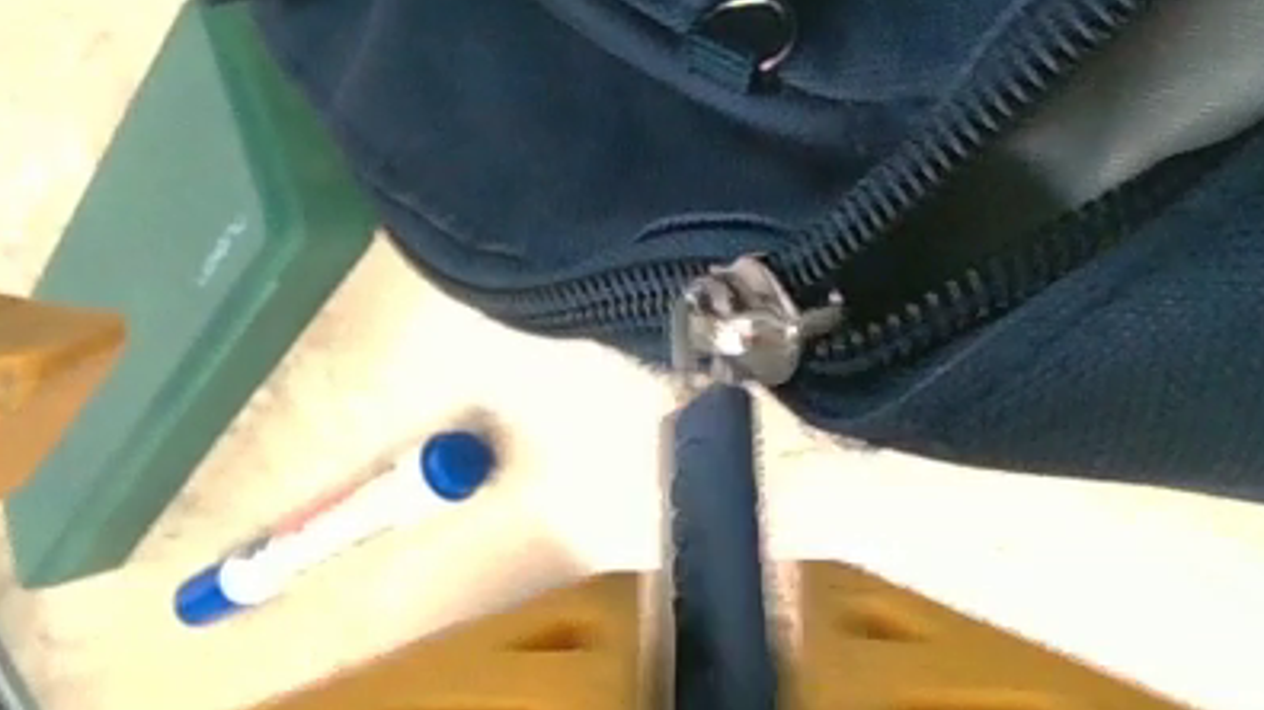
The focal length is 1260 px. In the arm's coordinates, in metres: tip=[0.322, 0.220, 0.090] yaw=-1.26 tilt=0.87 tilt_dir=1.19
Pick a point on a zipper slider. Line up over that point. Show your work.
Zipper slider: pixel (737, 324)
Where the gripper would land: (1177, 474)
Offset right in the picture ≈ 0.000 m
Offset up in the picture ≈ 0.023 m
Picture right, in the arm's axes = (cos(yaw), sin(yaw)) = (cos(-1.26), sin(-1.26)) = (0.306, -0.952)
Picture up, in the arm's axes = (-sin(yaw), cos(yaw)) = (0.952, 0.306)
Move = offset right × picture right + offset up × picture up = 0.000 × (0.306, -0.952) + 0.023 × (0.952, 0.306) = (0.022, 0.007) m
Goal = tip + move = (0.322, 0.220) + (0.022, 0.007) = (0.344, 0.227) m
Length of the move = √(0.022² + 0.007²) = 0.023 m
Already lined up (within 0.02 m)? 0.023 ≥ 0.02, so no
